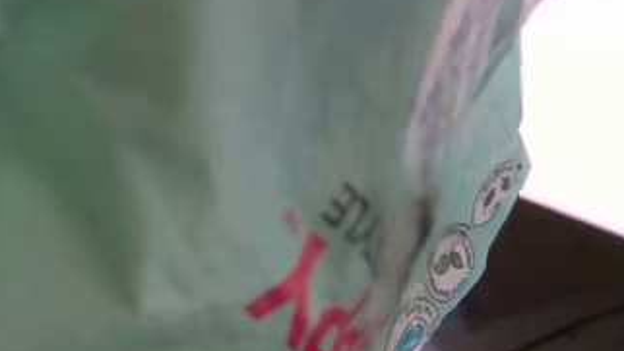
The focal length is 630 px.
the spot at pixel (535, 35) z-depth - 0.421 metres
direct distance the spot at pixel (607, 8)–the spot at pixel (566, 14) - 0.037 metres
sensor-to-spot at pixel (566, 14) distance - 0.382 metres
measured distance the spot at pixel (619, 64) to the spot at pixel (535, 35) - 0.078 metres
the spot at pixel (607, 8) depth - 0.347 metres
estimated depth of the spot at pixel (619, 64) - 0.354 metres
